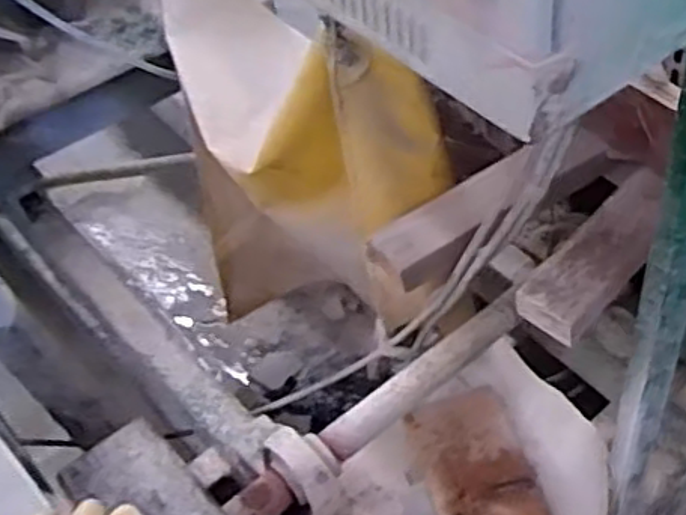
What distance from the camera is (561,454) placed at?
103.1cm

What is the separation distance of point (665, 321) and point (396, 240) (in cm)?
30.7

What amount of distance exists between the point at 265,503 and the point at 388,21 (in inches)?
20.68

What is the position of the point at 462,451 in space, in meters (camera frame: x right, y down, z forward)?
(0.147, 0.236, 1.035)

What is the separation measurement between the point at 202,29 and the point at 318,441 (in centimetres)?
53.6

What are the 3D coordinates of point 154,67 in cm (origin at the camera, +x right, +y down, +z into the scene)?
(-23.0, -24.7, 121.4)

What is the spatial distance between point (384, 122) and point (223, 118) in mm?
355

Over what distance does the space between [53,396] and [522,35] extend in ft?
3.002

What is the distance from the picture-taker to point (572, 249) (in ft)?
2.764

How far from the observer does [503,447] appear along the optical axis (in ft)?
3.413

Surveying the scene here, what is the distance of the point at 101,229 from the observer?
1.832 m

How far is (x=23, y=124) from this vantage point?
3.911 feet

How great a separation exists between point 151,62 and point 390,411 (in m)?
0.595

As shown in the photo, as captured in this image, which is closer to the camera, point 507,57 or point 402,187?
point 507,57

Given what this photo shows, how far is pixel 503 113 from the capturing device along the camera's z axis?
40.5 cm

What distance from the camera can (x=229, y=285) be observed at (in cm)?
133.0

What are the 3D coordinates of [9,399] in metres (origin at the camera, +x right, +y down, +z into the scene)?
(-0.494, 0.223, 1.505)

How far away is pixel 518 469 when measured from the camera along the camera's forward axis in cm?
101.1

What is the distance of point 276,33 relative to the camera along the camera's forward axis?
3.785 ft
